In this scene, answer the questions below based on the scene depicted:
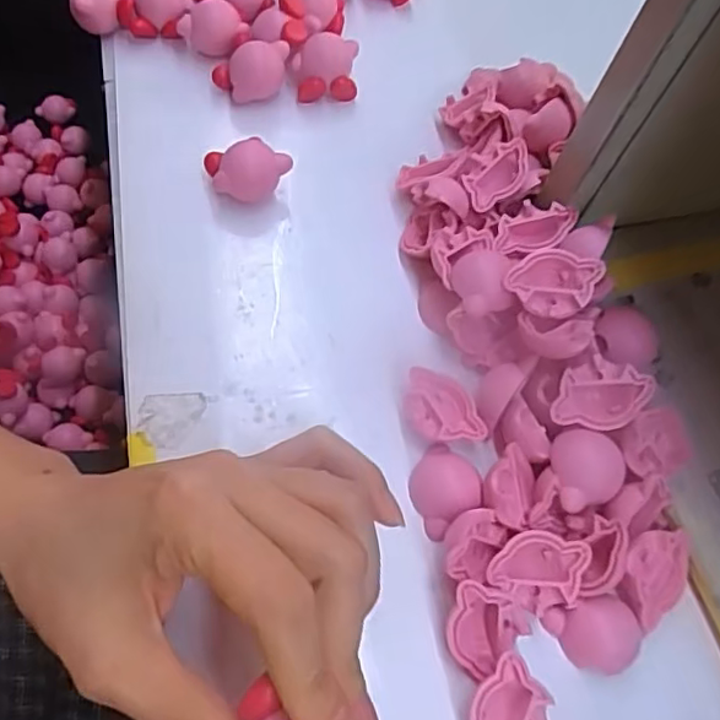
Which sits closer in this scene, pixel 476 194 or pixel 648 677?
pixel 648 677

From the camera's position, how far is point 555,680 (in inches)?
10.29

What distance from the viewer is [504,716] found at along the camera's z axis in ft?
0.80

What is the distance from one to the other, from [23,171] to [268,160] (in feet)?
1.37

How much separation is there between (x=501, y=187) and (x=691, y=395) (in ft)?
0.40

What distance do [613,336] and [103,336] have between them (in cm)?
39.7

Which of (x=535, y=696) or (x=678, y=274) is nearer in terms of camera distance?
(x=535, y=696)

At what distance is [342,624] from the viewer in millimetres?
197

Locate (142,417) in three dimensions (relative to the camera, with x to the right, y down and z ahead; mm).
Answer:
(-90, 24, 282)

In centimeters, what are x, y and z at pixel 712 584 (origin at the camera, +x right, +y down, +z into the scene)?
(12.8, 8.2, 27.2)

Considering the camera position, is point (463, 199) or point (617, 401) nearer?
point (617, 401)

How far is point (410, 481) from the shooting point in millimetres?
286

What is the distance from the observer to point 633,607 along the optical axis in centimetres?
26.7

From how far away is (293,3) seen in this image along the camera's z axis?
36.0cm

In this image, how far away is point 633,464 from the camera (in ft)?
0.90

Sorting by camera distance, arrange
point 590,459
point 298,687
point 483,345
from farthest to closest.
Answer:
point 483,345, point 590,459, point 298,687

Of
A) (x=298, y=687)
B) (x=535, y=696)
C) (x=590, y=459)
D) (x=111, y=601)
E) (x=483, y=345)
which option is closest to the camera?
(x=298, y=687)

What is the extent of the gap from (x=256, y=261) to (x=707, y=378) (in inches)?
7.96

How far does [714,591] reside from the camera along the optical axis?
0.27 m

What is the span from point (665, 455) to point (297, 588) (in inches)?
6.52

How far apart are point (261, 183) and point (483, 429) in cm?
15.3

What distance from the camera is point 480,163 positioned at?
1.080 feet

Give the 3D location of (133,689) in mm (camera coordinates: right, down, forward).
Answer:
(-64, 93, 194)
